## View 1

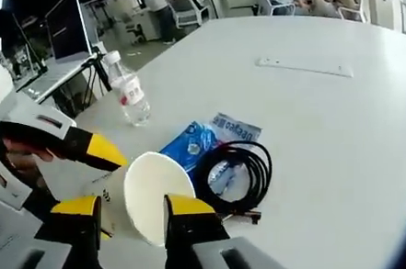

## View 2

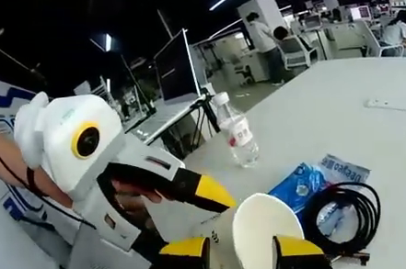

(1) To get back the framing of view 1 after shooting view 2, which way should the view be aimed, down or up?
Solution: down
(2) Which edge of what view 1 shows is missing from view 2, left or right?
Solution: right
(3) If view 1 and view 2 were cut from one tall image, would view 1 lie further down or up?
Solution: down
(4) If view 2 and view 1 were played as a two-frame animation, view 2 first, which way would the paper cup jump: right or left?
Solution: left
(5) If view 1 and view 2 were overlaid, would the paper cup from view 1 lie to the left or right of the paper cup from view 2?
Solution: left
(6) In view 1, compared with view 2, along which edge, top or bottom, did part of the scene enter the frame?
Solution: bottom
